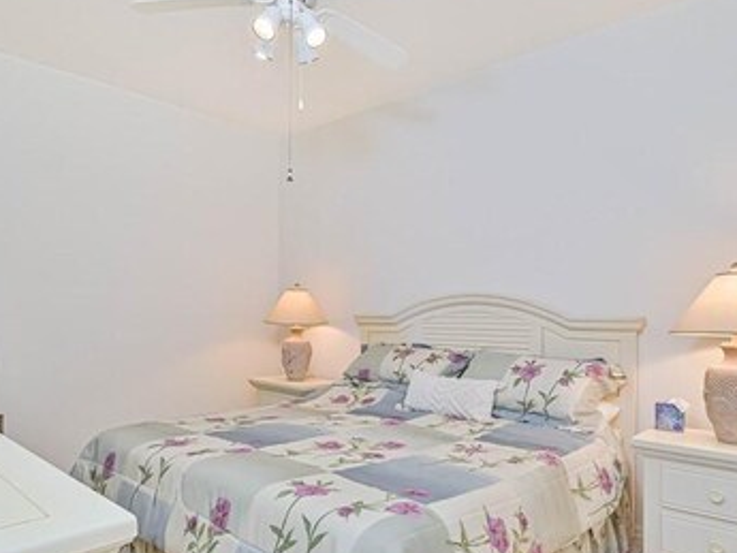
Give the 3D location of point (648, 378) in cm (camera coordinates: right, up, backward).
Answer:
(136, -50, -288)

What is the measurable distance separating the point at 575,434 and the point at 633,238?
1.06 m

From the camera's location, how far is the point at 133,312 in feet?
12.8

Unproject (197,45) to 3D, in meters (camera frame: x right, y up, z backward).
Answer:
(-0.92, 1.23, -3.31)

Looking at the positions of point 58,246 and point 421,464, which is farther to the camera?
point 58,246

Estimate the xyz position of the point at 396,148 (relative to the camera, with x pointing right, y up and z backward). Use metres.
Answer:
(0.18, 0.85, -4.08)

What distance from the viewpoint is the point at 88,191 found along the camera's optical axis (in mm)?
3700

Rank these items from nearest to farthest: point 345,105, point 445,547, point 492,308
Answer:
1. point 445,547
2. point 492,308
3. point 345,105

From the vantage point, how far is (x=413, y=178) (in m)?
3.96

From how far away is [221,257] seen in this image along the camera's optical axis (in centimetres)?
442

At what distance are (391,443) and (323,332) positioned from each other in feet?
7.12

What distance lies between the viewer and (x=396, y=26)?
3.08m

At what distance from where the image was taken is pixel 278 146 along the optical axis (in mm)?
4835

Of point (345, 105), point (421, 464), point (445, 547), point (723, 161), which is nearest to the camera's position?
point (445, 547)

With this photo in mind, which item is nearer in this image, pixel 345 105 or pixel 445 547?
pixel 445 547

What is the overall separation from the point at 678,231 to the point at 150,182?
125 inches

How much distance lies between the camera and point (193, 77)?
12.2 ft

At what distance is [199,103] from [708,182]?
10.2ft

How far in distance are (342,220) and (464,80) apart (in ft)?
4.23

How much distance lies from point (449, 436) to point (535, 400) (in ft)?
1.71

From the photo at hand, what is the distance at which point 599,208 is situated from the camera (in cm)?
312

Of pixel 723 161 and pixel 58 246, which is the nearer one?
pixel 723 161

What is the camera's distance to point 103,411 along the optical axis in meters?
3.67
